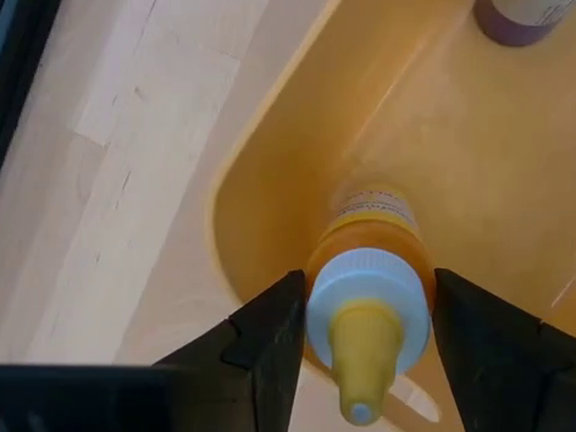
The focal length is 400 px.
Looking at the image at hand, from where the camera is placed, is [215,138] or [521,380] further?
[215,138]

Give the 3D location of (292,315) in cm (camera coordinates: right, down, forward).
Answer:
(0.1, 2.0, 8.1)

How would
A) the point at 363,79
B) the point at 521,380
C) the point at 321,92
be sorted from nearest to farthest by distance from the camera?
the point at 521,380 < the point at 321,92 < the point at 363,79

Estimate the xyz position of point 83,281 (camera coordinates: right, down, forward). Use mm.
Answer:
(-104, 34, 211)

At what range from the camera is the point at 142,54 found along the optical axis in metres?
0.197

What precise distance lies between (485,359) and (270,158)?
0.265 ft

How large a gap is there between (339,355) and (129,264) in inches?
6.14

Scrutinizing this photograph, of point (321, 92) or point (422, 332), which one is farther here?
point (321, 92)

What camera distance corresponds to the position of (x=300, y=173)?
0.155 m

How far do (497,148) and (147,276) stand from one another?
0.575 ft

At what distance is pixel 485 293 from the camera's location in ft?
0.277

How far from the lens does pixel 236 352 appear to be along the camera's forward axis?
63 millimetres

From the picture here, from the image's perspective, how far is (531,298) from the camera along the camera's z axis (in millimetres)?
162

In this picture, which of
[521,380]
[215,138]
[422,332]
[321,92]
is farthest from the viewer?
[215,138]

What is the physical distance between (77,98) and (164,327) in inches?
4.82

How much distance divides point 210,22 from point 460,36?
11.4 cm

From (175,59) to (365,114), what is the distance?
9.6 cm

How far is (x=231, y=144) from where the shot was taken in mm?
190

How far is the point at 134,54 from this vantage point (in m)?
0.198

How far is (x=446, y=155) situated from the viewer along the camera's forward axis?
16.7 centimetres

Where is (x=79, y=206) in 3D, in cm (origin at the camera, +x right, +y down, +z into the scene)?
(-10.5, -0.5, 20.9)

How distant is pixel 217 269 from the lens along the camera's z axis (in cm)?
11.0

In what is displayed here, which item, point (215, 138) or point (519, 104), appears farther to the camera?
point (215, 138)
